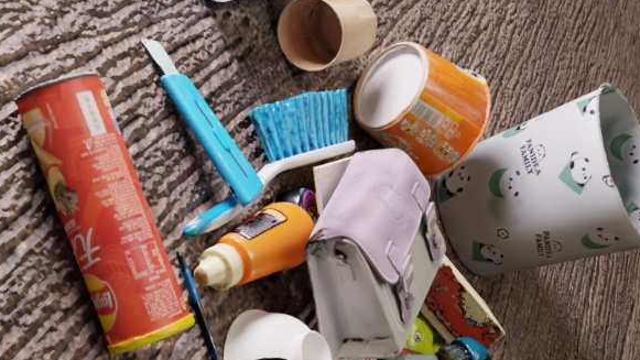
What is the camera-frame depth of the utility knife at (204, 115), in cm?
94.9
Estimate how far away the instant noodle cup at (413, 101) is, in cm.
125.5
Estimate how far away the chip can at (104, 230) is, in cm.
79.7
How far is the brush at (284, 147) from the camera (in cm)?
103.6
